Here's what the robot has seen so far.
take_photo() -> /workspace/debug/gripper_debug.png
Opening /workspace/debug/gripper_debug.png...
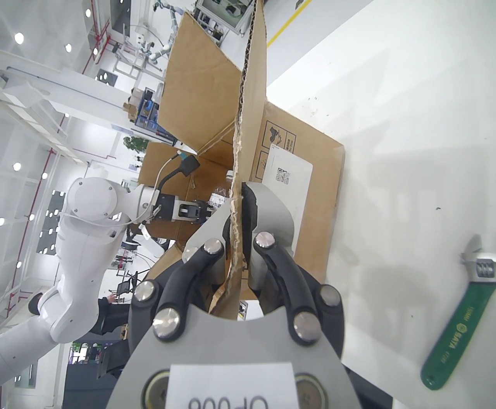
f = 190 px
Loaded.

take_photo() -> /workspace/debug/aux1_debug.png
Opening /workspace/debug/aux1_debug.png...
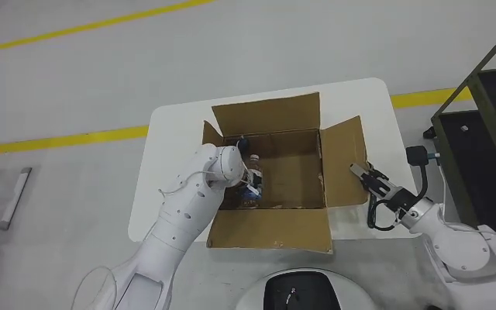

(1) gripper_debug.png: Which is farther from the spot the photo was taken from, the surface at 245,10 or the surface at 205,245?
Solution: the surface at 245,10
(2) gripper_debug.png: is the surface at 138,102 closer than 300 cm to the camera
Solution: no
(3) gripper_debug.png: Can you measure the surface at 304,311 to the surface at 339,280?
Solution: 24.1 cm
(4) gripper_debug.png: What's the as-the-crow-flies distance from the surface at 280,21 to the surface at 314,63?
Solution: 238.4 cm
